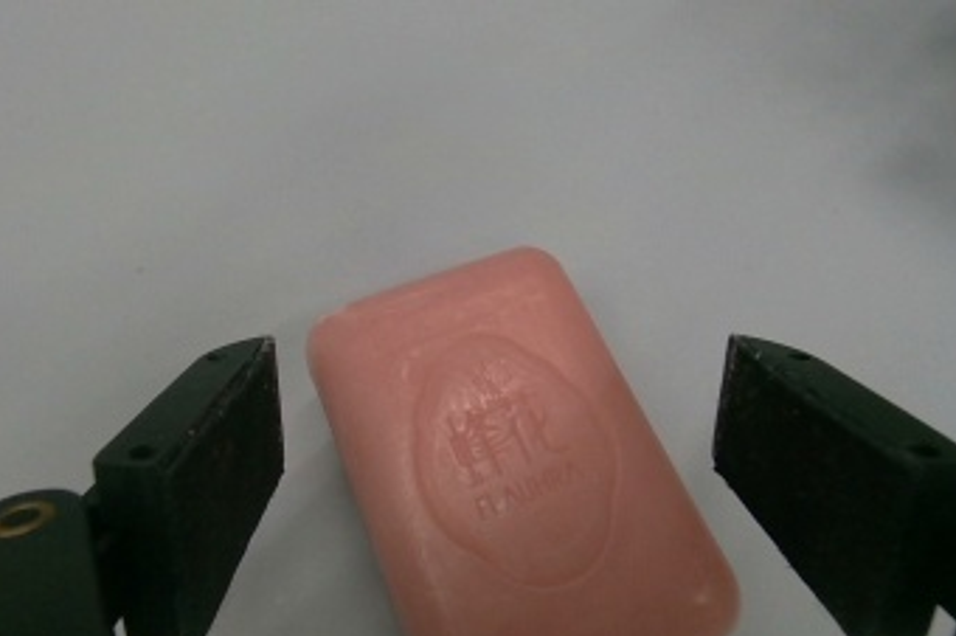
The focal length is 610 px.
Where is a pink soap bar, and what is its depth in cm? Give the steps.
Position in the image: (558, 569)
Endpoints: (371, 534), (652, 435)
Size in the image = √((652 - 371)² + (534 - 435)²) = 298 px
Actual size ≈ 5.1 cm
Depth = focal length × actual size / size in the image = 610 × 5.1 / 298 = 10.4 cm
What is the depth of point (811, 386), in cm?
8.0
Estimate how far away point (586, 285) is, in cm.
14.8
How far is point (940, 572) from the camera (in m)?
0.066
